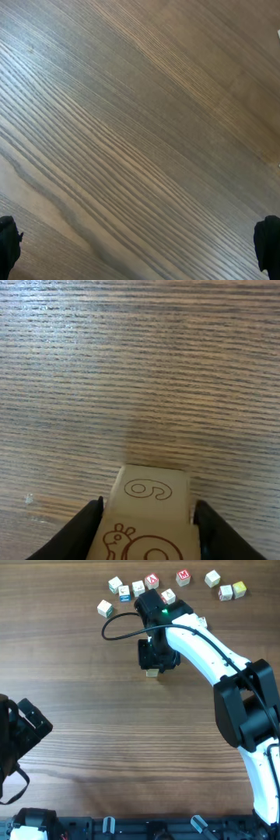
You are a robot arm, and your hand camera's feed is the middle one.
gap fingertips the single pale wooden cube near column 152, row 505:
1.2 cm.
